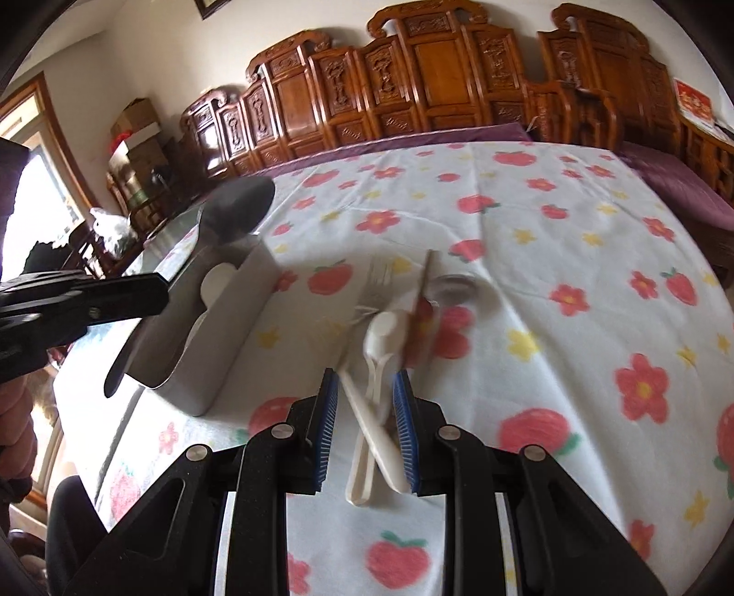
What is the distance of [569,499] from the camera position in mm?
44

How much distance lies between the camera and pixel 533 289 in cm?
20.5

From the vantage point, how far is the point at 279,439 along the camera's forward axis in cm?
7.3

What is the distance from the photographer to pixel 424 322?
218 mm

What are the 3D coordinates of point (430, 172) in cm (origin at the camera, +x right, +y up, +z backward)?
(10.5, 22.1, -40.9)

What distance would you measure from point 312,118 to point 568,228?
1.292 metres

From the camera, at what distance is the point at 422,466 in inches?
2.70

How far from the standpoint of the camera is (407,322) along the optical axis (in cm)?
21.5

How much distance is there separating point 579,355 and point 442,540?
0.150m

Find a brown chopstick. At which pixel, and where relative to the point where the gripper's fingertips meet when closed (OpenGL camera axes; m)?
[424, 284], offset (0.051, 0.059, -0.117)

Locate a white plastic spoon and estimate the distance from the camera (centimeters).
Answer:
(380,335), 19.4 centimeters

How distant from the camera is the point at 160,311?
0.109 metres

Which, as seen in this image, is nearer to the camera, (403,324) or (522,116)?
(403,324)

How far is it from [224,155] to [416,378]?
1.799 metres

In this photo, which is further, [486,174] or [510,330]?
[486,174]

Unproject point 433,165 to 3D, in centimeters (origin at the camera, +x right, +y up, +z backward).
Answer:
(11.7, 24.8, -43.1)

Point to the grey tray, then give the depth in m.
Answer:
[216, 339], 0.229 m

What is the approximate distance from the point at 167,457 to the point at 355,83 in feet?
4.505

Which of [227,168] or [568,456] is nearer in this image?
[568,456]

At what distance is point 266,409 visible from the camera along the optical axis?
0.204 m
